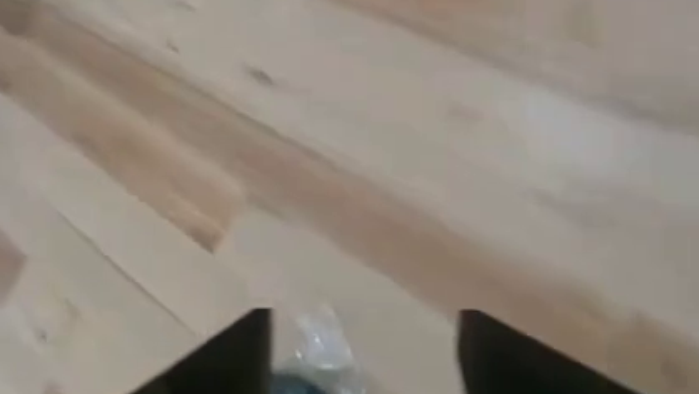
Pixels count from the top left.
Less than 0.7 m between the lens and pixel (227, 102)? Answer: Yep
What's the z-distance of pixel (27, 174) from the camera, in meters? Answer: 0.394
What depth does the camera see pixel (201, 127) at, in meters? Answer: 0.329
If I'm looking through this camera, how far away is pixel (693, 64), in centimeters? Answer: 23.0
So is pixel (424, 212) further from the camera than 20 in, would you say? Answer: Nope
